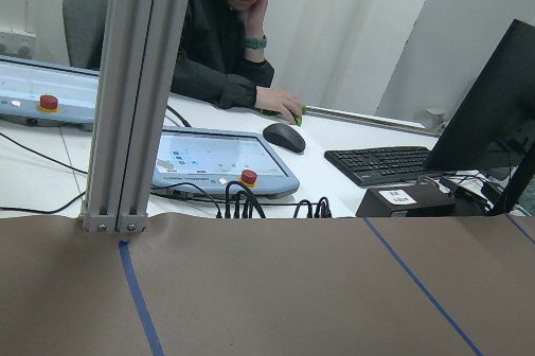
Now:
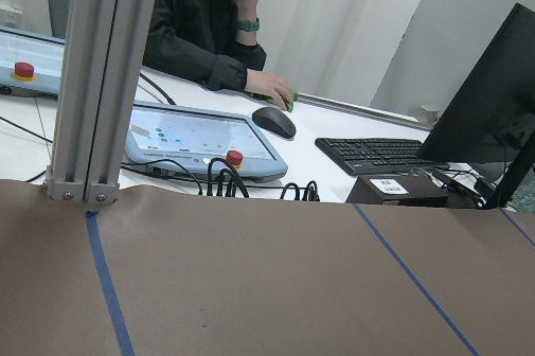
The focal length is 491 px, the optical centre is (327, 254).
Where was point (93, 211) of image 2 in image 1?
[125, 240]
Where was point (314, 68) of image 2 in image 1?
[320, 76]
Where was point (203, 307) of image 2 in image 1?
[229, 327]
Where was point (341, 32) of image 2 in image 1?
[345, 40]
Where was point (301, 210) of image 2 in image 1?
[314, 227]
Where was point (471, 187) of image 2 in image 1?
[478, 191]
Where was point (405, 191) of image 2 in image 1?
[413, 201]
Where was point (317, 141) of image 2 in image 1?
[326, 154]
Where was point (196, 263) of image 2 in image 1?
[220, 284]
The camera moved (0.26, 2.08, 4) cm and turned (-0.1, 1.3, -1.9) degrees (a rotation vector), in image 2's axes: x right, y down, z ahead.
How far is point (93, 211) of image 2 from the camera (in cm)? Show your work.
Match in image 1: (125, 240)
Lens distortion: small
Without the rotation = (125, 240) rotated by (0.1, -1.3, 1.9) degrees = (112, 232)
Shift in y = 232 − 211 = 21 px
Pixels from centre = 232 − 254 = -22 px
Depth = (focal length × move down − pixels from centre × move ahead) / shift = (491 × 2.08 − (-22) × 4) / 21 = (1021.28 − (-88)) / 21 = 1109.28 / 21 = 52.8 cm
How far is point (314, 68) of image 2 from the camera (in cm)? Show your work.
Match in image 1: (320, 76)
Lens distortion: small
Without the rotation = (320, 76) rotated by (0.1, -1.3, 1.9) degrees = (315, 75)
Shift in y = 75 − 68 = 7 px, too small to triangulate
Estimated depth ≈ 251.3 cm
